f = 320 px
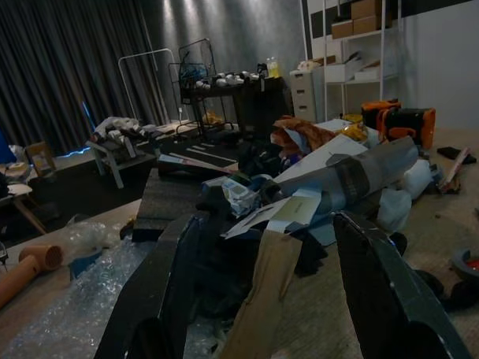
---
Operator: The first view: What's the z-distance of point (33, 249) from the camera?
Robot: 488 mm
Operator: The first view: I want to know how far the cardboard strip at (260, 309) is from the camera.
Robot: 273 mm
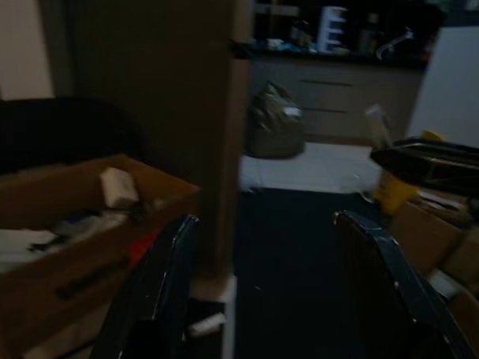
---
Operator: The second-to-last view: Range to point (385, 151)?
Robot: 456 mm
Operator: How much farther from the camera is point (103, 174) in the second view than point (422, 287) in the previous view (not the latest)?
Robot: 810 mm
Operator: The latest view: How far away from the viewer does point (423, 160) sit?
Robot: 203 mm
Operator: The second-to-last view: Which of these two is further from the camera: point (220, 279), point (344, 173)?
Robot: point (344, 173)
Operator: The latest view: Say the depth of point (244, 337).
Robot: 1014 mm
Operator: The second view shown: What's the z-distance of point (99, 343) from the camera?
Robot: 67 mm
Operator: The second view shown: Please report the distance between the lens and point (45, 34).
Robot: 839 mm
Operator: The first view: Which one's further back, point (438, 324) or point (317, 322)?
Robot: point (317, 322)
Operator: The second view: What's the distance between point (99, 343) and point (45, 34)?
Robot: 995 mm
